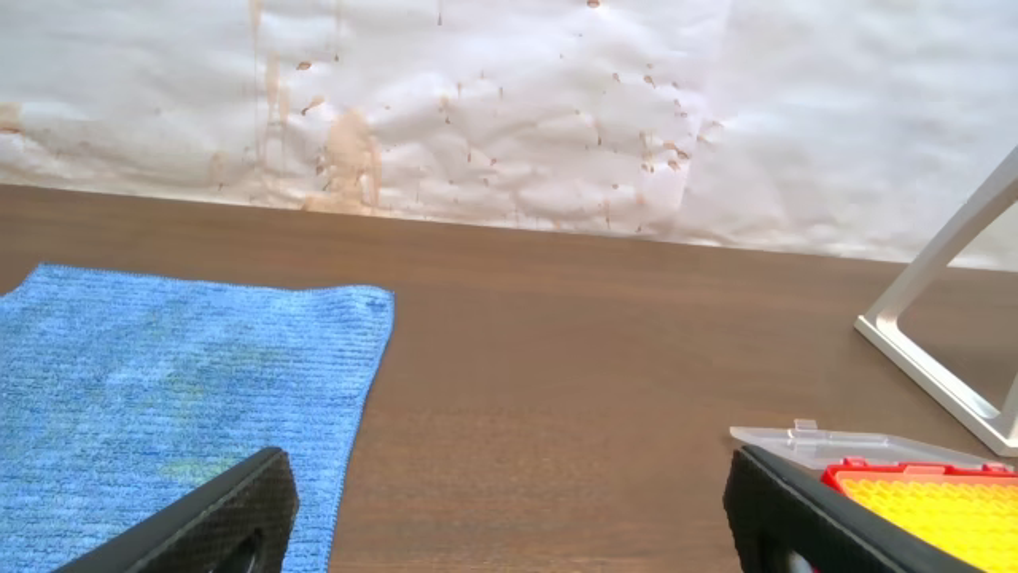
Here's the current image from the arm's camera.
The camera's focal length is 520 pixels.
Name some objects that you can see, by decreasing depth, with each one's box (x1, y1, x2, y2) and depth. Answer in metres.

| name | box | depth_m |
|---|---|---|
| white metal stand | [856, 148, 1018, 457] | 0.370 |
| clear plastic lid | [730, 420, 999, 470] | 0.348 |
| blue cloth | [0, 266, 394, 571] | 0.318 |
| yellow and red plastic box | [822, 458, 1018, 571] | 0.258 |

